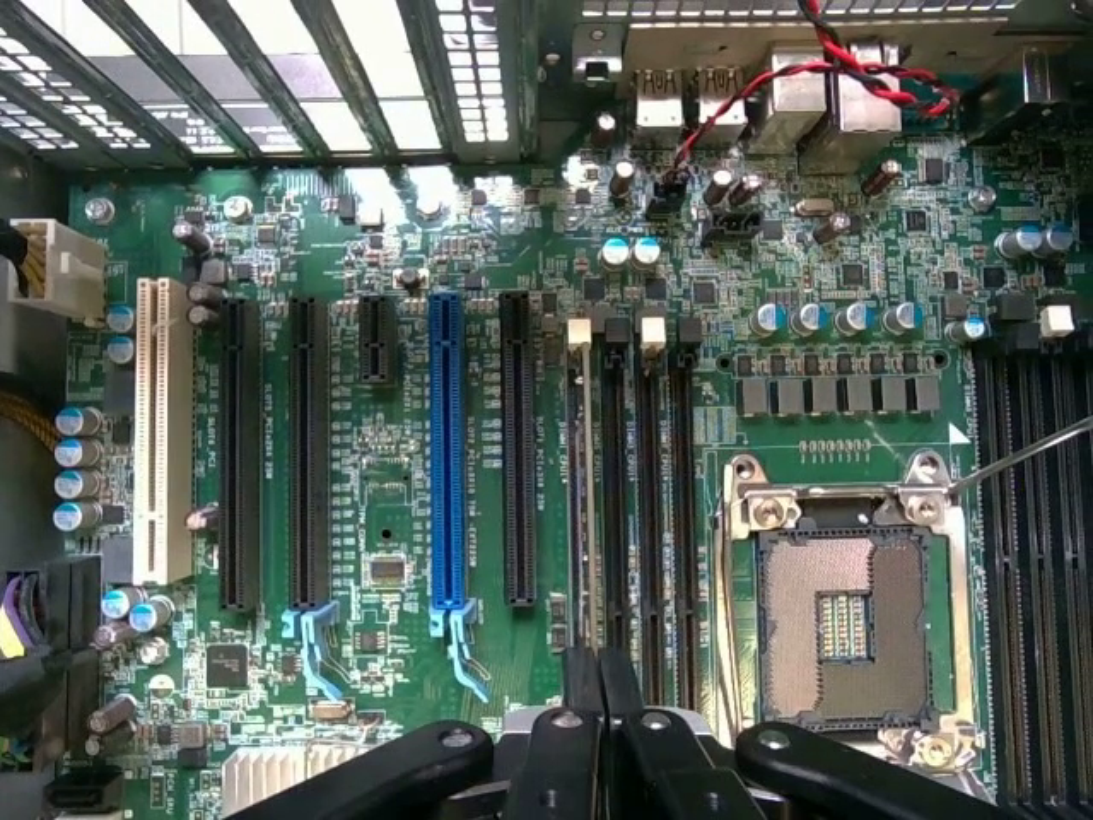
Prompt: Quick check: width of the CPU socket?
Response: 50 mm

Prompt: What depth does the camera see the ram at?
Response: 201 mm

